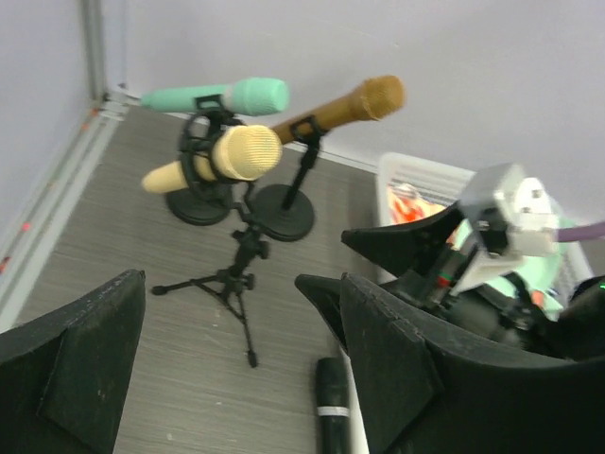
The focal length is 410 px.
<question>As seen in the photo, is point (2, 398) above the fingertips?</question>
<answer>no</answer>
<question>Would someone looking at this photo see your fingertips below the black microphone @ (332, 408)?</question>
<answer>no</answer>
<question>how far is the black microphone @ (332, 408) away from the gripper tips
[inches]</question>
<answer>around 16.5 inches</answer>
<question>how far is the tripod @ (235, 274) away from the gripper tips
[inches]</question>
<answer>around 14.2 inches</answer>
